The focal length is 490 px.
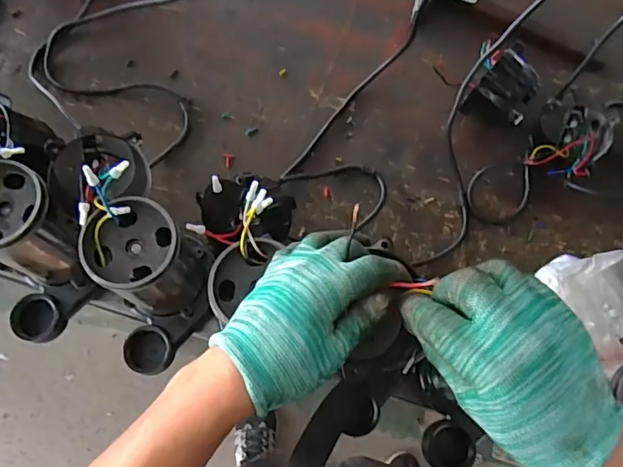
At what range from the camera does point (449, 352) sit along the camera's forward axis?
0.296 meters

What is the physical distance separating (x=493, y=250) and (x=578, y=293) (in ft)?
0.436

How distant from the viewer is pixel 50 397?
51.33 inches

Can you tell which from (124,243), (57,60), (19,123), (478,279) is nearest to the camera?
(478,279)

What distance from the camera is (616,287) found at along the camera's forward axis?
597 mm

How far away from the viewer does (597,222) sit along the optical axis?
68.2 centimetres

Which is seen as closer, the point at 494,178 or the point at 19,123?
the point at 19,123

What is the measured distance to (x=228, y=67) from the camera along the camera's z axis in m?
0.745

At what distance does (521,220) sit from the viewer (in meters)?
0.682

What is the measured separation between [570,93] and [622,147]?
0.121 metres

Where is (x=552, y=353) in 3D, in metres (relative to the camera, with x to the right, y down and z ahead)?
(0.137, 0.068, 0.281)

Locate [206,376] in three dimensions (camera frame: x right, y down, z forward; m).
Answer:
(-0.070, 0.094, 0.327)

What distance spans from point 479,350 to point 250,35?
0.643 m

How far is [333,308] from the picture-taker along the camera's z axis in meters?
0.330

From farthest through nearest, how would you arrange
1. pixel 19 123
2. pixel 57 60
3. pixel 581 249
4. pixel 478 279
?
1. pixel 57 60
2. pixel 581 249
3. pixel 19 123
4. pixel 478 279

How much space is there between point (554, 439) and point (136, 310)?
46.9 cm

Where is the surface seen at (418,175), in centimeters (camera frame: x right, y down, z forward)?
(15.2, -8.2, 70.1)

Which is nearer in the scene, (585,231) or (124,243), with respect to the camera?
(124,243)

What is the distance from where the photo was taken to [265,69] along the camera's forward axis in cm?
74.9

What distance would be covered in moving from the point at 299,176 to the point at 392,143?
14.7 centimetres

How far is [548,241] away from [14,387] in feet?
4.353

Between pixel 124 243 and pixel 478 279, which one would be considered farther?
pixel 124 243

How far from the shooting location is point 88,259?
0.466 meters
